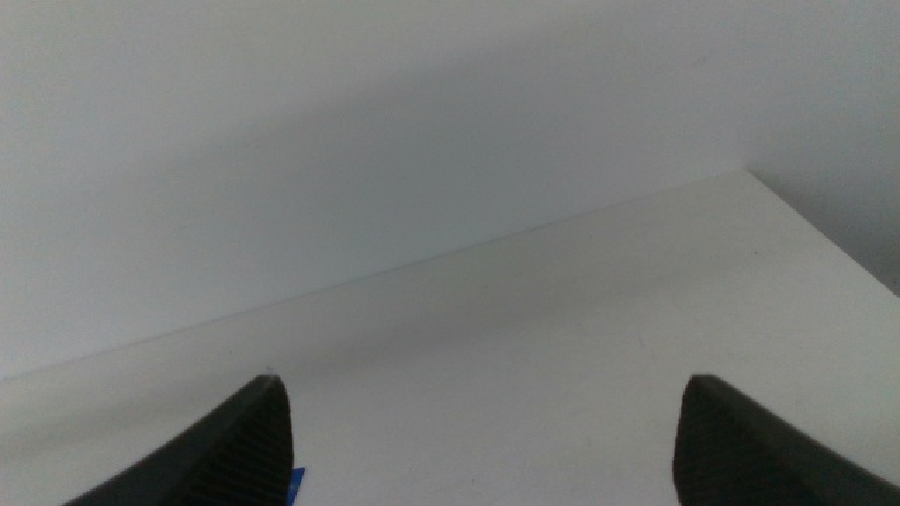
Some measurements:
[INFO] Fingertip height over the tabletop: 19.1 cm.
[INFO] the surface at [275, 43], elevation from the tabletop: 24.7 cm.
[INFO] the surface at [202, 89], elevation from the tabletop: 23.2 cm.
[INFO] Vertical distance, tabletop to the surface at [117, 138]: 21.6 cm.
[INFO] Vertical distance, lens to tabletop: 27.0 cm.
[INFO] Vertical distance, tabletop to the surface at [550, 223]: 0.0 cm.
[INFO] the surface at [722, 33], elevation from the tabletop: 13.3 cm.
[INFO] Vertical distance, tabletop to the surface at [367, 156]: 12.6 cm.
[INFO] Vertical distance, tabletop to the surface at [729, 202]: 0.0 cm.
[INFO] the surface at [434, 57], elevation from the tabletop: 19.2 cm.
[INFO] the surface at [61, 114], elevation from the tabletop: 25.3 cm.
